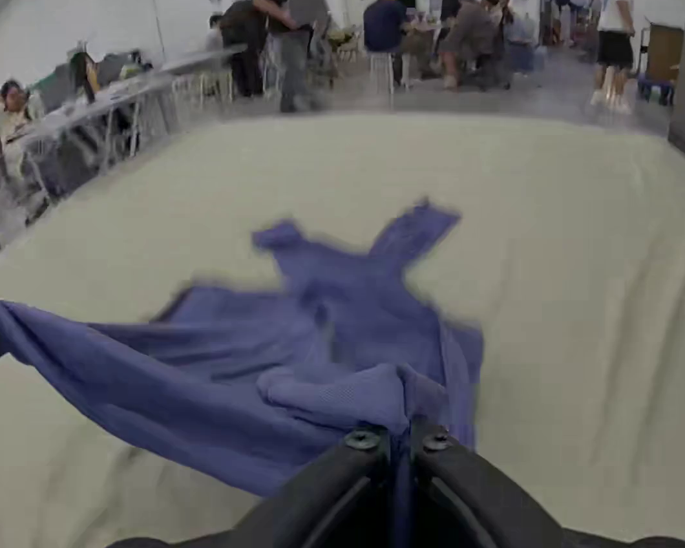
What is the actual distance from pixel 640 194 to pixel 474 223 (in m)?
0.410

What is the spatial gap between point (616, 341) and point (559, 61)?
22.980 ft

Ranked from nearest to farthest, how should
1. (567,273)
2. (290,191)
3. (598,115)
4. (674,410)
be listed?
(674,410) → (567,273) → (290,191) → (598,115)

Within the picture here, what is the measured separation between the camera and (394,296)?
44.9 cm

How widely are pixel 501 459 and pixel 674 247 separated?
49.2cm

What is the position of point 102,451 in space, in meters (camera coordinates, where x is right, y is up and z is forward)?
(-0.273, -0.195, 0.327)

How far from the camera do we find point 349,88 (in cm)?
409.1

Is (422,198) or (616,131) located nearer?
(422,198)

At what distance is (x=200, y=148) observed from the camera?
1.154 meters

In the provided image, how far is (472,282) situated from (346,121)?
0.904 metres

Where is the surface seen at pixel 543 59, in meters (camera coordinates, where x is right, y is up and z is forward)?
(3.076, 3.407, 4.528)

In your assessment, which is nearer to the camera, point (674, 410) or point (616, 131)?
point (674, 410)

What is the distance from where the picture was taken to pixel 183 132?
140.1cm

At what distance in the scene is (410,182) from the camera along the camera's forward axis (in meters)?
0.721

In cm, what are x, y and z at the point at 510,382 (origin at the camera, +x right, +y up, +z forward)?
(16.6, -11.2, 33.3)

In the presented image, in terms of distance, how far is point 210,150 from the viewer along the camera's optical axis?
1116 mm

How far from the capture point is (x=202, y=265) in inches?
22.92

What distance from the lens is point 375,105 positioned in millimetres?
3317

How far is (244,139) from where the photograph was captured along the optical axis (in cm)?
115.7

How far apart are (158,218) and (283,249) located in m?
0.378

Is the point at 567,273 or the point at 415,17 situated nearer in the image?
the point at 567,273

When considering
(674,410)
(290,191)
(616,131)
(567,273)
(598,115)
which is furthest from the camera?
(598,115)

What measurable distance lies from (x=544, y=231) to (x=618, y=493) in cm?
42.2
